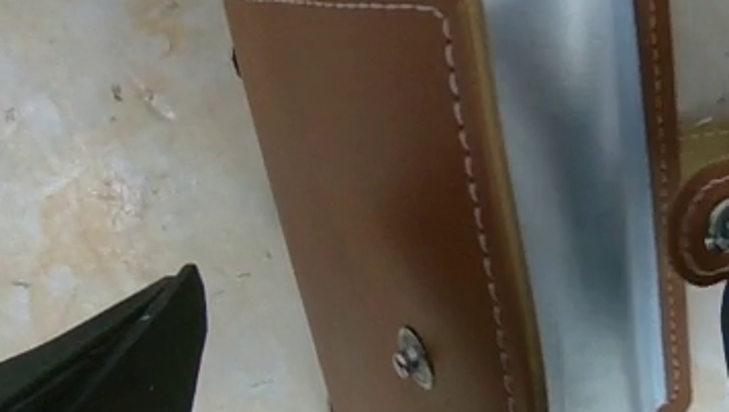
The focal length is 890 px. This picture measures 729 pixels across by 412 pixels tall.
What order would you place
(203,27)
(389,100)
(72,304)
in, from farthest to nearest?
(72,304) → (203,27) → (389,100)

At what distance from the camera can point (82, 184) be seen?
7.01 inches

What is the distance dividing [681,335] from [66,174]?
0.411 feet

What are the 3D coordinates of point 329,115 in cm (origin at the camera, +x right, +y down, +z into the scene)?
(-0.5, -1.3, 13.1)

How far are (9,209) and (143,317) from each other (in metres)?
0.070

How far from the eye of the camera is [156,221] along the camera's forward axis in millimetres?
180

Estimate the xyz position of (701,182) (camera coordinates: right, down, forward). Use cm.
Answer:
(5.5, -0.4, 14.0)

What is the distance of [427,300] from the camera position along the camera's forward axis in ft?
0.385

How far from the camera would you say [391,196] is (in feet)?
0.390

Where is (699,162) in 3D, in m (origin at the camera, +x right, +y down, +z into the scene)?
(0.057, -0.007, 0.144)

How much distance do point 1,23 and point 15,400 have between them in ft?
0.314

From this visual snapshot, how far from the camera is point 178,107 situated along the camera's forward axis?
170 mm

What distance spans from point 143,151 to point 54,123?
0.017m

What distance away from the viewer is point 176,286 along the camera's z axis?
0.141m

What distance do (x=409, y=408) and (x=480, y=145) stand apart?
6.0cm

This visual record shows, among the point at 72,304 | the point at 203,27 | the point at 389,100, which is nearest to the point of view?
the point at 389,100

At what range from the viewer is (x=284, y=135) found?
6.10 inches

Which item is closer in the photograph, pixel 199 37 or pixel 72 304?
pixel 199 37

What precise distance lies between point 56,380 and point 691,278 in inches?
3.90

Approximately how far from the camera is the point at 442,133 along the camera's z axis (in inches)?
3.90

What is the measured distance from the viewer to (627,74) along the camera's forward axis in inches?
5.39

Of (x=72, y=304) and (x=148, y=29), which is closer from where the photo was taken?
(x=148, y=29)

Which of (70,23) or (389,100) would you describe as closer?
(389,100)
